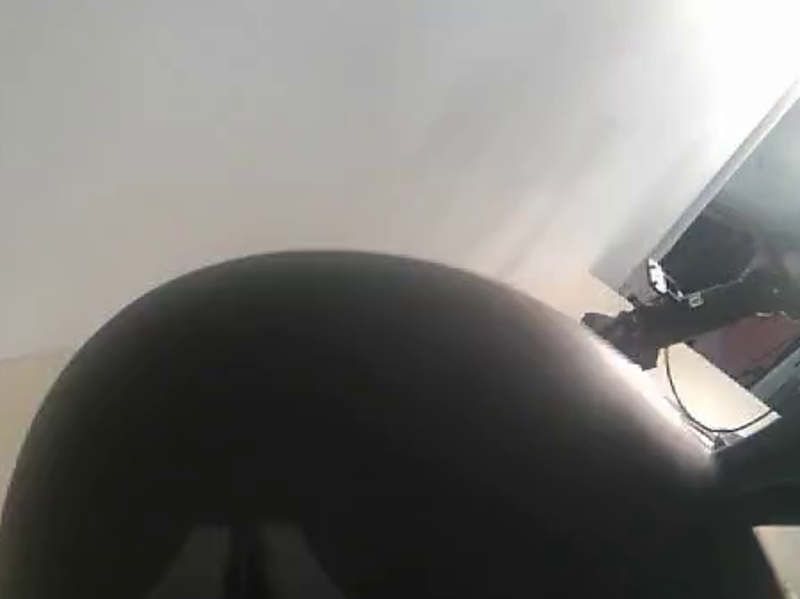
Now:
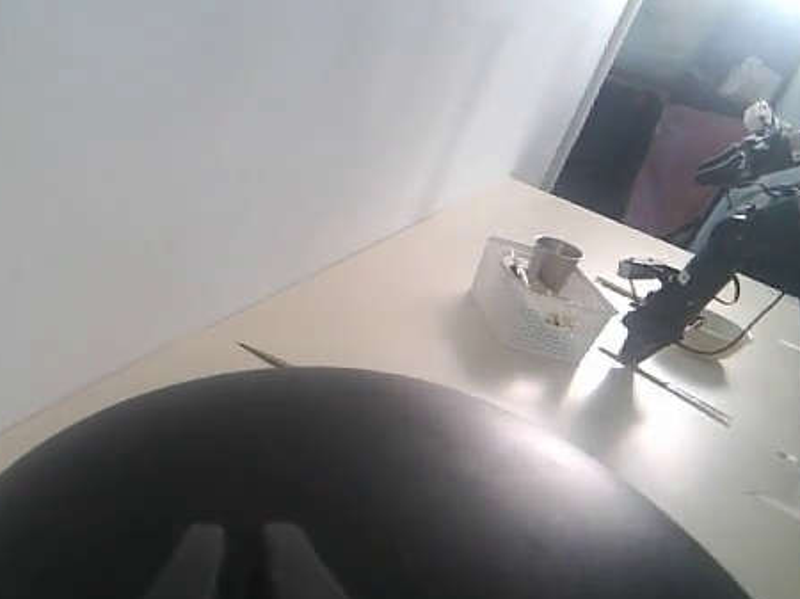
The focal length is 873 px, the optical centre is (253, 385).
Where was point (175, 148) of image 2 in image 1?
[298, 148]
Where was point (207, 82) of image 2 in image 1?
[343, 97]
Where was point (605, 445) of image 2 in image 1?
hidden
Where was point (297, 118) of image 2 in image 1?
[411, 154]
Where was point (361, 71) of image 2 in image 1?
[479, 129]
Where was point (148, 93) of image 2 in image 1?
[291, 91]
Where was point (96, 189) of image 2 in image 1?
[223, 163]
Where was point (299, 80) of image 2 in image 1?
[422, 120]
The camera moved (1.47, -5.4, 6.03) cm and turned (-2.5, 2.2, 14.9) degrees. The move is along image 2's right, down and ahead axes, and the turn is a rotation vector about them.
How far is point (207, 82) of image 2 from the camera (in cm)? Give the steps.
Same point in image 1: (343, 97)
Lens distortion: small
With the camera's turn undone = (343, 97) rotated by (2.5, -2.2, -14.9) degrees = (228, 46)
Shift in y = 46 - 82 = -36 px
Pixels from centre = 46 - 385 = -339 px
Depth = (focal length * move down - pixels from centre * move ahead) / shift = (873 * (-5.4) - (-339) * 6.03) / (-36) = (-4714.2 - (-2044.17)) / (-36) = -2670.03 / (-36) = 74.2 cm
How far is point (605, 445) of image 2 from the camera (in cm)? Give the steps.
Same point in image 1: hidden, so can't triangulate
Depth ≈ 98.3 cm
